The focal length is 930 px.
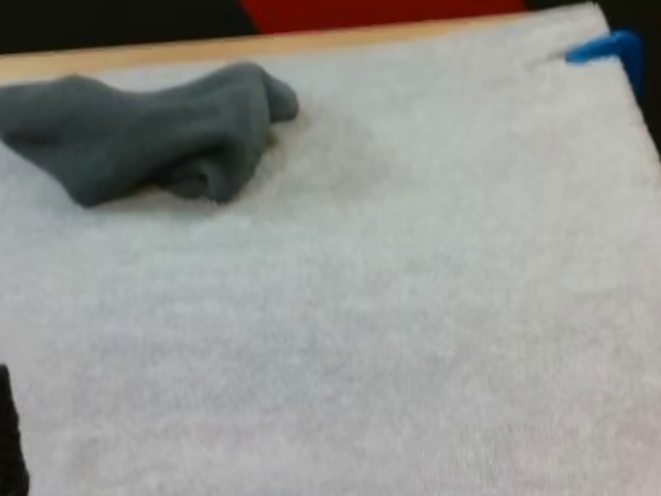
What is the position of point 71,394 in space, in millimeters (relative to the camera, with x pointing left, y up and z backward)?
(131, -74, -478)

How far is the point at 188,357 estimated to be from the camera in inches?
19.21

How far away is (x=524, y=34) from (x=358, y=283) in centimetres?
28.6

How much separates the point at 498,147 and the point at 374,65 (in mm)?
138

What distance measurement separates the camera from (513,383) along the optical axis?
17.78 inches

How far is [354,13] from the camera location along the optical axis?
1053mm

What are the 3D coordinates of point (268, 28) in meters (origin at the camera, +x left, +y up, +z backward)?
(0.072, 0.256, -1.078)

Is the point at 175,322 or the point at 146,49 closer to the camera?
the point at 175,322

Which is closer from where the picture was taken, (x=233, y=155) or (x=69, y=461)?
(x=69, y=461)

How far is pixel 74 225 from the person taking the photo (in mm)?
580

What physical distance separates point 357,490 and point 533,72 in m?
0.358

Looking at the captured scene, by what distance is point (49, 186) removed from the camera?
613 millimetres

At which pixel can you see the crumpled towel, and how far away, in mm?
(141, 137), 582 mm

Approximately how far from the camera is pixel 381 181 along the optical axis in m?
0.581

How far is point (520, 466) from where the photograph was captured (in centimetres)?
41.6

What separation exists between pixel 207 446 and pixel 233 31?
73.0 centimetres

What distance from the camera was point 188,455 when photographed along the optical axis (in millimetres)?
441

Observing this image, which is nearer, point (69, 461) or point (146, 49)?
point (69, 461)
